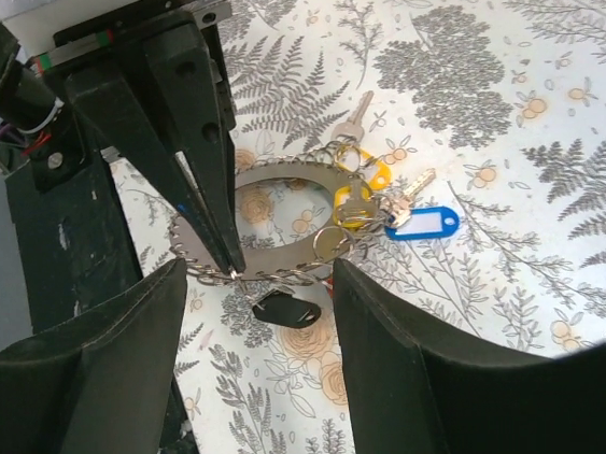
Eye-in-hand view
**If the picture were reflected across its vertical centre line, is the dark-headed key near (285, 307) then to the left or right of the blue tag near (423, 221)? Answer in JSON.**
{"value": "right"}

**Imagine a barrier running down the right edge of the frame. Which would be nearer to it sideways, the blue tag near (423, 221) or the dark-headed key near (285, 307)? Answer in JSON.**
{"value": "the blue tag"}

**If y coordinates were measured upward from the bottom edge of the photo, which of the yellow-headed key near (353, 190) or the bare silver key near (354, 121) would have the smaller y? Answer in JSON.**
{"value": "the yellow-headed key"}

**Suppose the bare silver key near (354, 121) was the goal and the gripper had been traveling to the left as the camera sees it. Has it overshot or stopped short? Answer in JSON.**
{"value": "overshot"}

